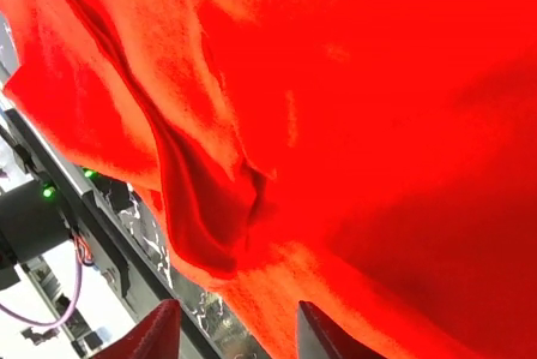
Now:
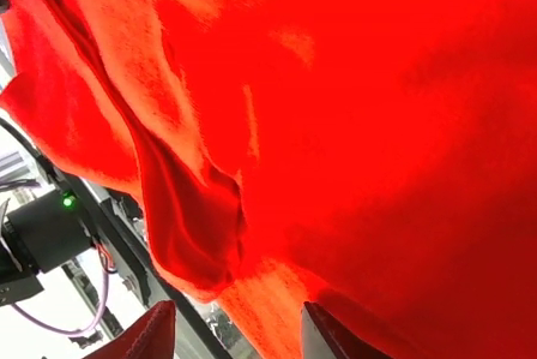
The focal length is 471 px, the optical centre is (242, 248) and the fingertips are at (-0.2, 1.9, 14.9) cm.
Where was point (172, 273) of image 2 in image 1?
[187, 262]
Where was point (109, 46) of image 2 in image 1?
[140, 44]
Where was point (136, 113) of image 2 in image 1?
[160, 109]
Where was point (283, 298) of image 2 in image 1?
[288, 288]
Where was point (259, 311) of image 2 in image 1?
[260, 300]
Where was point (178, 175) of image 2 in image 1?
[195, 170]
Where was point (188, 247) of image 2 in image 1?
[202, 238]
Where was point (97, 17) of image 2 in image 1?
[129, 15]
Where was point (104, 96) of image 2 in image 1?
[124, 91]
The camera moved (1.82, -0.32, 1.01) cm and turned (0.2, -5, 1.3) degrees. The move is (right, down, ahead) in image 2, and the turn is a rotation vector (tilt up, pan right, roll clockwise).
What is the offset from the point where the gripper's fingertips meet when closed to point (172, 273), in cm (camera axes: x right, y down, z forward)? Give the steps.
Match in image 1: (187, 262)
Lens distortion: small
Without the rotation = (187, 262) rotated by (-0.2, 5, -1.3) degrees = (229, 264)
Disparity in x = 229 - 172 = 57 px
Pixels from centre = 229 - 242 = -13 px
Depth = (focal length * move right - pixels from centre * move ahead) / disparity = (471 * 1.82 - (-13) * 1.01) / 57 = (857.22 - (-13.13)) / 57 = 870.35 / 57 = 15.3 cm
Right of the camera = (x - centre x) * depth / focal length = (172 - 242) * 15.3 / 471 = -2.3 cm
Down from the camera = (y - centre y) * depth / focal length = (273 - 248) * 15.3 / 471 = 0.8 cm
Offset = (right, down, depth) - fingertips = (-2.3, 0.8, 15.3) - (-0.2, 1.9, 14.9) = (-2.1, -1.1, 0.4) cm
Between the fingers? maybe
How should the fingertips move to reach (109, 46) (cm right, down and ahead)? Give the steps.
Match in image 1: (140, 44)
Lens distortion: small
Without the rotation = (140, 44) rotated by (-0.2, 5, -1.3) degrees = (178, 51)
Disparity in x = 178 - 109 = 69 px
Pixels from centre = 178 - 242 = -64 px
Depth = (focal length * move right - pixels from centre * move ahead) / disparity = (471 * 1.82 - (-64) * 1.01) / 69 = (857.22 - (-64.64)) / 69 = 921.86 / 69 = 13.4 cm
Right of the camera = (x - centre x) * depth / focal length = (109 - 242) * 13.4 / 471 = -3.8 cm
Down from the camera = (y - centre y) * depth / focal length = (46 - 248) * 13.4 / 471 = -5.7 cm
Offset = (right, down, depth) - fingertips = (-3.8, -5.7, 13.4) - (-0.2, 1.9, 14.9) = (-3.6, -7.6, -1.5) cm
Between the fingers? no
